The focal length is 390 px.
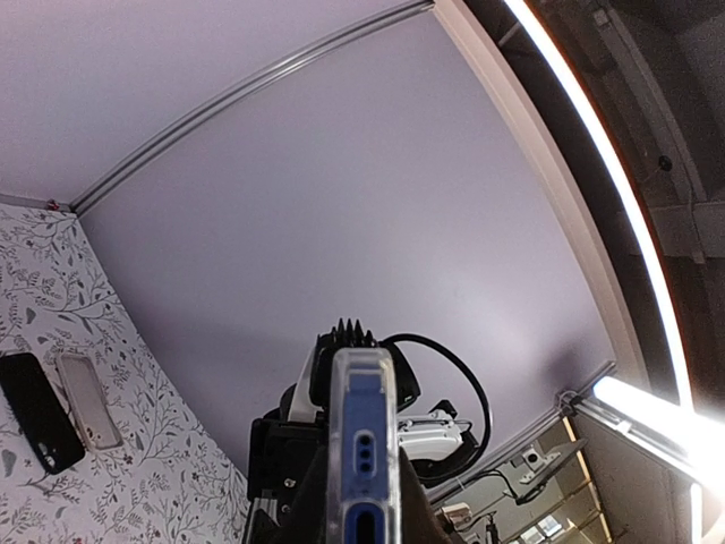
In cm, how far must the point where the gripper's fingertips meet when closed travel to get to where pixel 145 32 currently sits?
56.0

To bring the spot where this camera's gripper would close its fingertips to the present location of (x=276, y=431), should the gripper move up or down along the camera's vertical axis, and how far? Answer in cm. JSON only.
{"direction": "down", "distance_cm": 5.1}

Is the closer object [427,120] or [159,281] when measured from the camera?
[159,281]

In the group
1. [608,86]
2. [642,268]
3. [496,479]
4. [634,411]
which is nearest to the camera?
[634,411]

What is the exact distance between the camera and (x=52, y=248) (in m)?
0.528

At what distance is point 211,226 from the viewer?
0.753 m

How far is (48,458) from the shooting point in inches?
11.98

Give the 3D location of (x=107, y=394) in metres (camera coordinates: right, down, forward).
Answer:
(-0.386, 0.197, 0.485)

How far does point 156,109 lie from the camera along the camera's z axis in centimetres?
61.1

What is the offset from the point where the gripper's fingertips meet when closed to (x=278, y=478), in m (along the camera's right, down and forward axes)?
(-0.052, 0.085, 0.126)

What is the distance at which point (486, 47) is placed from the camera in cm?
219.3

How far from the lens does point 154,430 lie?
55.2 centimetres

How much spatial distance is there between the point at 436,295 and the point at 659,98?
201.1 centimetres

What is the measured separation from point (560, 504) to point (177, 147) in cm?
582.5

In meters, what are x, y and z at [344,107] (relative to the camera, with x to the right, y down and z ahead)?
(-0.029, -0.339, 0.775)

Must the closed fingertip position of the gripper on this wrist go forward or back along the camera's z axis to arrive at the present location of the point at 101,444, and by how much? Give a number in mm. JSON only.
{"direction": "forward", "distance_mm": 316}

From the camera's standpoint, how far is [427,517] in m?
0.062

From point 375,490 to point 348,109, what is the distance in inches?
31.80

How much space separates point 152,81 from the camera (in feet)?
1.707

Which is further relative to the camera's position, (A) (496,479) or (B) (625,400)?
(A) (496,479)

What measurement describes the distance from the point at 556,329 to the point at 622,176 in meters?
1.440

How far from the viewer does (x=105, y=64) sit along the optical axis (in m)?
0.404

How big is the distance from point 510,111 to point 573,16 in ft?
3.034

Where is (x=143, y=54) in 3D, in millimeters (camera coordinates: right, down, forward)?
(-313, -307, 444)

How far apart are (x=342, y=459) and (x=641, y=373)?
11.453 ft

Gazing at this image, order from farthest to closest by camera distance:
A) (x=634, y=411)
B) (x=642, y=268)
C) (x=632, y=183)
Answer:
(x=642, y=268), (x=632, y=183), (x=634, y=411)

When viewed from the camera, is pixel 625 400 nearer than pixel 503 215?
Yes
